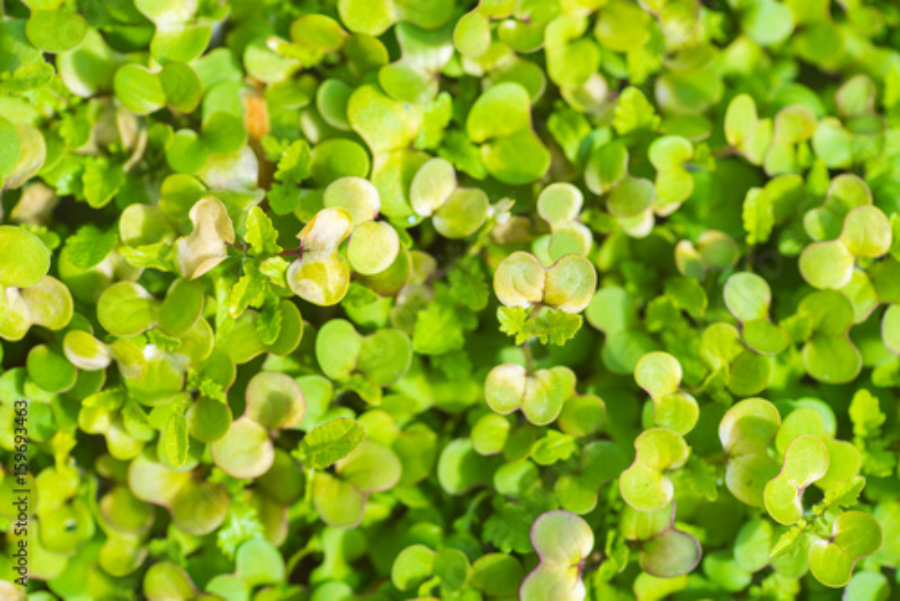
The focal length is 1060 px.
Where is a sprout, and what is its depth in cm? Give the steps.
Location: (749, 448)
Edge pixels: (747, 502), (753, 398)
Size in the image = √((753 − 747)² + (502 − 398)²) = 104 px
Actual size ≈ 2.0 cm
Distance from the camera = focal length × actual size ÷ size in the image = 1060 × 2.0 ÷ 104 = 20.4 cm
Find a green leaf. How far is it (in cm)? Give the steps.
Location: (330, 443)
Edge pixels: (299, 459), (360, 427)
Size in the image = √((360 − 299)² + (459 − 427)²) = 69 px
Actual size ≈ 1.3 cm
Distance from the camera = focal length × actual size ÷ size in the image = 1060 × 1.3 ÷ 69 = 20.0 cm
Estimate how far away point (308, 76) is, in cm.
22.7
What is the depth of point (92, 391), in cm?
21.0
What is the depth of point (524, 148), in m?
0.221
